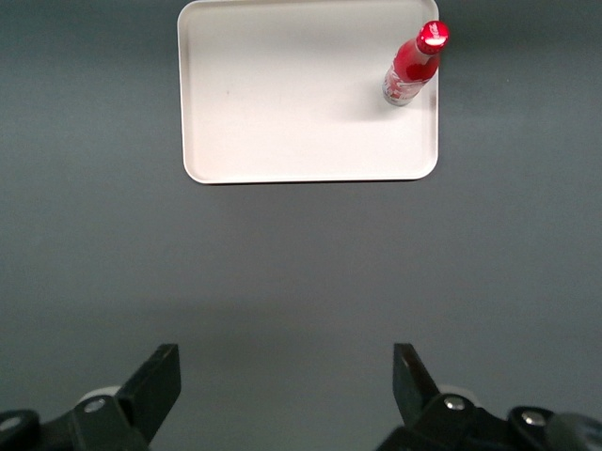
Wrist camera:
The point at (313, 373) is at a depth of 22.7 in.
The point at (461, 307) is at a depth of 22.0 in.
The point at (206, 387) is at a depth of 23.1 in.
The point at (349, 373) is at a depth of 22.6 in.
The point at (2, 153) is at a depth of 22.0 in.
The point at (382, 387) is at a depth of 22.6 in.
